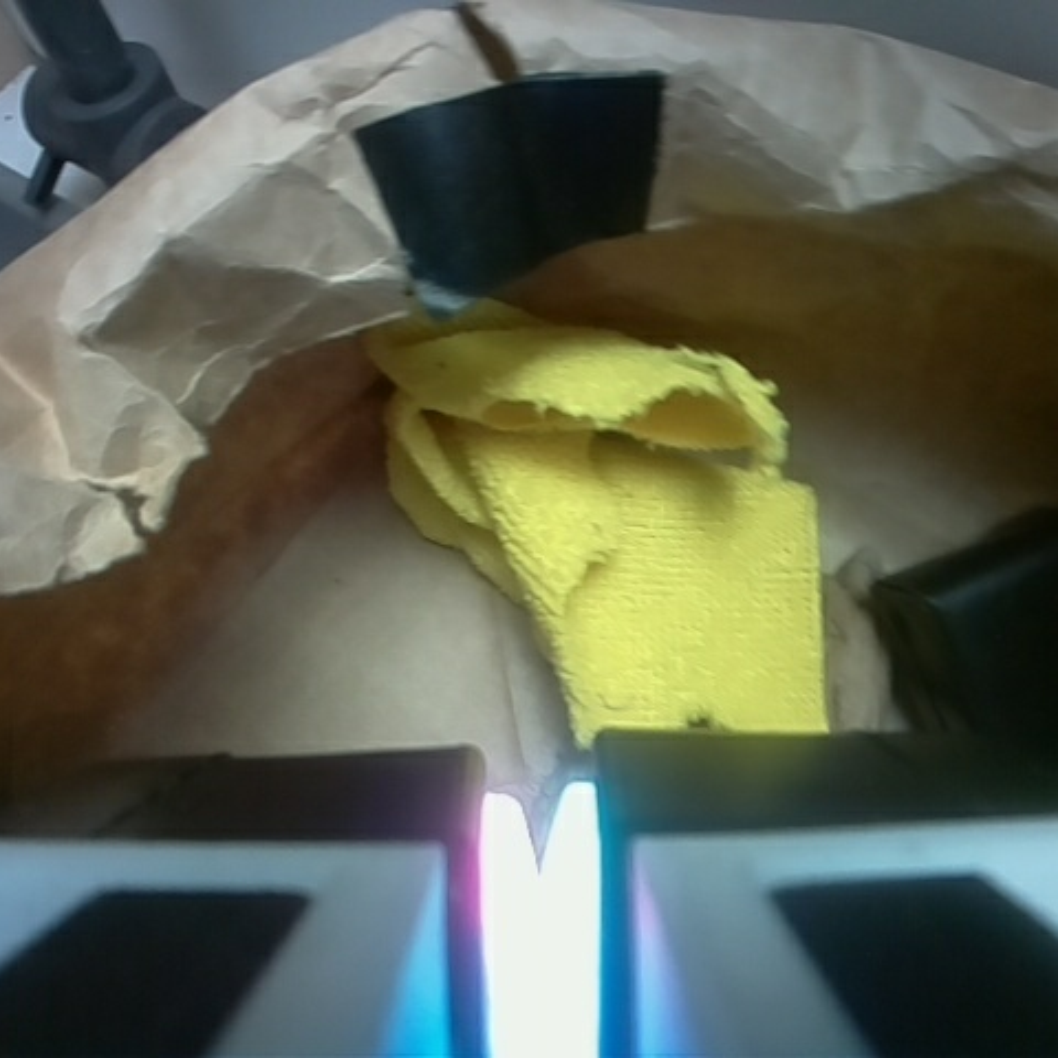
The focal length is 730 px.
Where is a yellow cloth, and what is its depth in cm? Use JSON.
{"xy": [686, 583], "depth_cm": 13.4}
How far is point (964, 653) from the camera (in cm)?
12.1
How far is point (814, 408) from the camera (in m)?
0.15
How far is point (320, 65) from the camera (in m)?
0.08
